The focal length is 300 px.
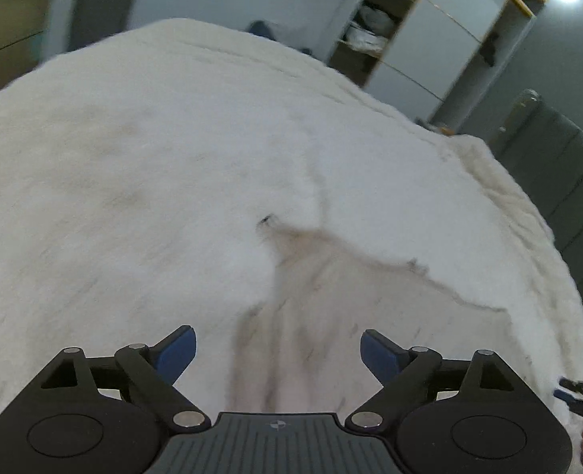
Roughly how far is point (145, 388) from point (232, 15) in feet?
8.51

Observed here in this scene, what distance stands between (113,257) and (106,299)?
0.05m

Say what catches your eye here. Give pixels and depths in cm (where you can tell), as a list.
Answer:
- white fluffy bed cover (128,158): 35.4 cm
- grey padded headboard (560,170)
- pale cream garment (328,297): 34.6 cm

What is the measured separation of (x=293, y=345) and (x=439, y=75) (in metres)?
2.42

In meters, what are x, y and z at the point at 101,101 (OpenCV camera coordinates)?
(-0.331, -0.247, 0.411)

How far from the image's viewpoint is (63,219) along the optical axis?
252 millimetres

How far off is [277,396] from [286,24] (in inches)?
97.76

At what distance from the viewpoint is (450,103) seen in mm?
2036

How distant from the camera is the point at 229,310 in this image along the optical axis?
0.28 m

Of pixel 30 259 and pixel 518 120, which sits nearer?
pixel 30 259

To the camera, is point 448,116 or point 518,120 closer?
point 518,120

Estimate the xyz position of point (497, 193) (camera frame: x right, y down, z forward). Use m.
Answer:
(0.888, -0.206, 1.059)

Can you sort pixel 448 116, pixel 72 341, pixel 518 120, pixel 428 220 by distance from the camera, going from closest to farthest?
pixel 72 341 → pixel 428 220 → pixel 518 120 → pixel 448 116

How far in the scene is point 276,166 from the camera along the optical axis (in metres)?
0.49

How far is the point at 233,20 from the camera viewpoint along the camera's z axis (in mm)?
1900

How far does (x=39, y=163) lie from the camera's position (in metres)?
0.28

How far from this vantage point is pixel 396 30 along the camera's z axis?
1.76 meters

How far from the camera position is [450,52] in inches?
68.92
